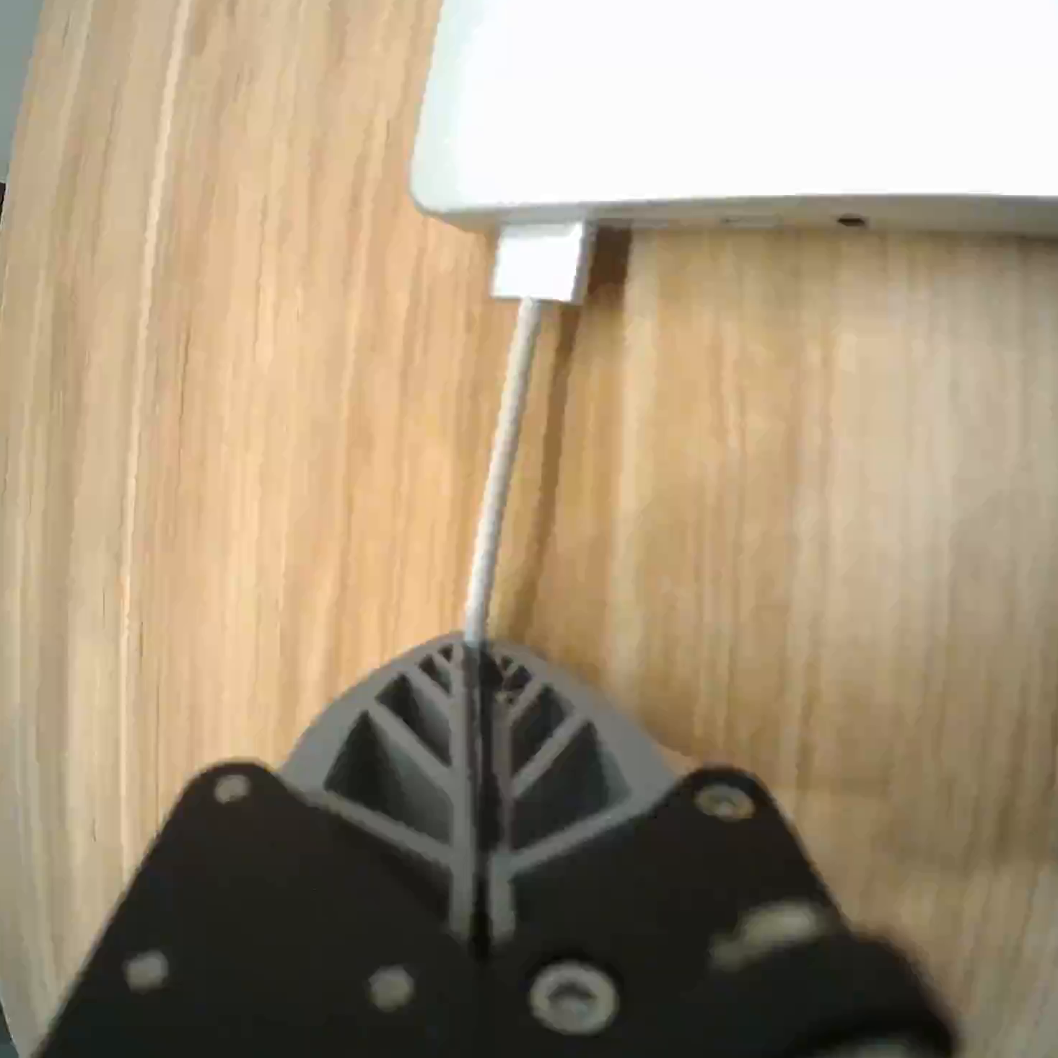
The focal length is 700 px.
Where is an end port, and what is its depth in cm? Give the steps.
Pixel: (542, 226)
Edges: (543, 302), (544, 224)
Apparent span = √((544 − 543)² + (302 − 224)²) = 78 px
Actual span ≈ 1.2 cm
Distance = focal length × actual span / apparent span = 700 × 1.2 / 78 = 10.8 cm
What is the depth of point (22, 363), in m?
0.37
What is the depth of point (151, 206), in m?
0.25
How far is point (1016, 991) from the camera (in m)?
0.07
